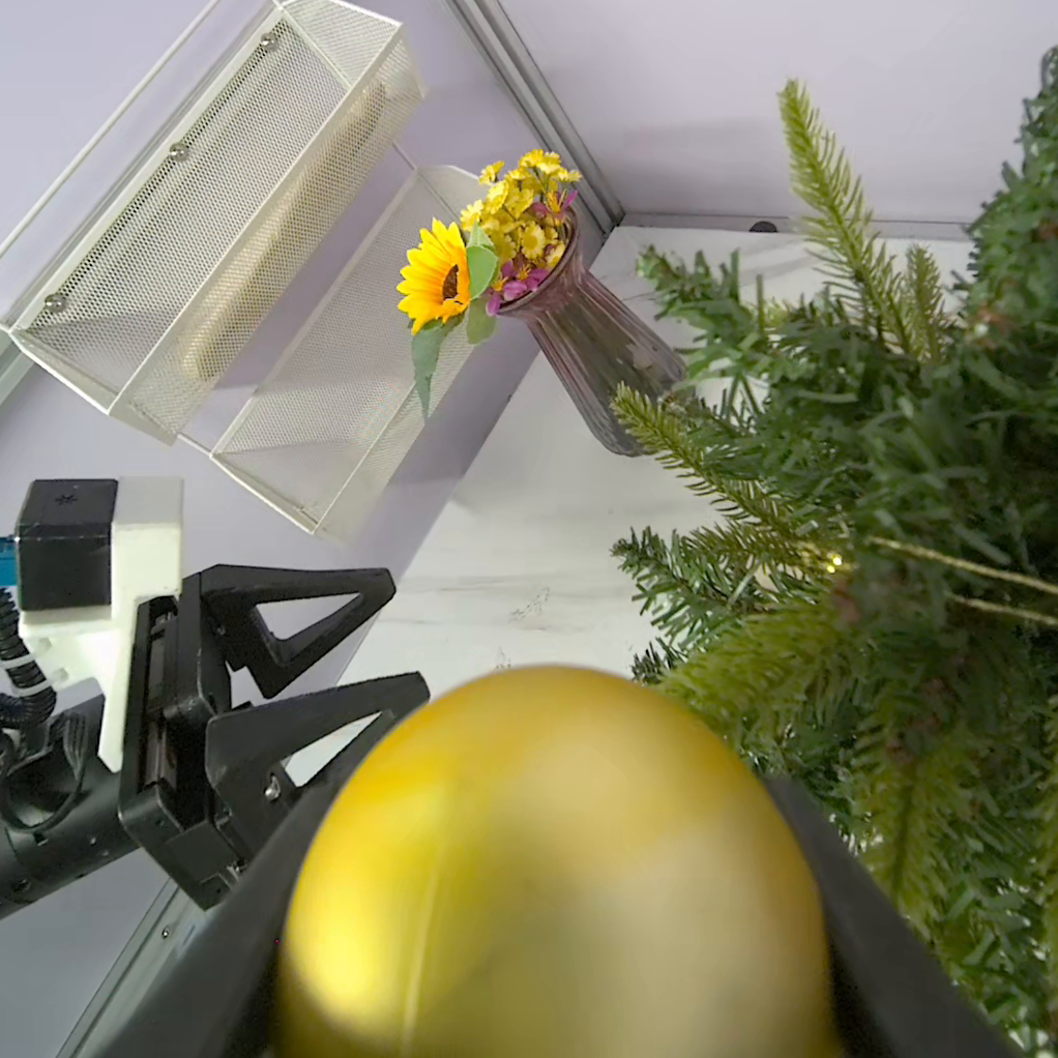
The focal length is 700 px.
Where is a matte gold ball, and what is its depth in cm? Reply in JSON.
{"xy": [560, 898], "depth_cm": 6.4}
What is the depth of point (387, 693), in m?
0.284
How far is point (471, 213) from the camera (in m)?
0.485
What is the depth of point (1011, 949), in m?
0.151
